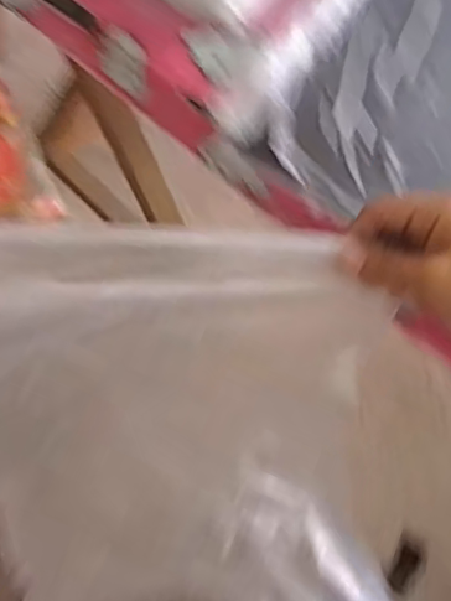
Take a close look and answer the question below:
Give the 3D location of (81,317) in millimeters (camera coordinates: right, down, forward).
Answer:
(-89, 10, 449)

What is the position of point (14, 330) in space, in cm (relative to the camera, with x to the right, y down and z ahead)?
(-13.0, 1.7, 45.2)

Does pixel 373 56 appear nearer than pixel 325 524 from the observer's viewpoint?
No

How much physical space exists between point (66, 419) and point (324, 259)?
0.20 metres

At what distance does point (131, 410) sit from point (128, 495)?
0.06 metres

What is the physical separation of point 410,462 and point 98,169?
840 millimetres

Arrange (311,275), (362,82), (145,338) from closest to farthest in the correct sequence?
(311,275) → (145,338) → (362,82)

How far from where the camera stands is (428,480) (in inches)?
55.32

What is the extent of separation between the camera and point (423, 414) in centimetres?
144.4

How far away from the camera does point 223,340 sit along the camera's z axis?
1.452 feet

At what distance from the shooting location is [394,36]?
0.63m

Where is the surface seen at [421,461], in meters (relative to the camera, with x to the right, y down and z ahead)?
(0.384, 0.310, 1.423)

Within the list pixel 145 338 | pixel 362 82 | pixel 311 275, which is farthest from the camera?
pixel 362 82

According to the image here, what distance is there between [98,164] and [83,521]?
3.219 ft

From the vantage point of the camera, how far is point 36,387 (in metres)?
0.47

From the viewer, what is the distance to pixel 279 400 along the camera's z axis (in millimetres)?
456

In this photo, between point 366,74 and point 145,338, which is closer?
point 145,338

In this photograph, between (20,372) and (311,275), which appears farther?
(20,372)

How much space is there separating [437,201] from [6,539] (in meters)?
0.35

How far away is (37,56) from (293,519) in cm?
134.1

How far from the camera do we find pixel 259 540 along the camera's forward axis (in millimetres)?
455

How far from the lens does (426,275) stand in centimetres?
37.1

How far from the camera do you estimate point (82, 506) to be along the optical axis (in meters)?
0.48
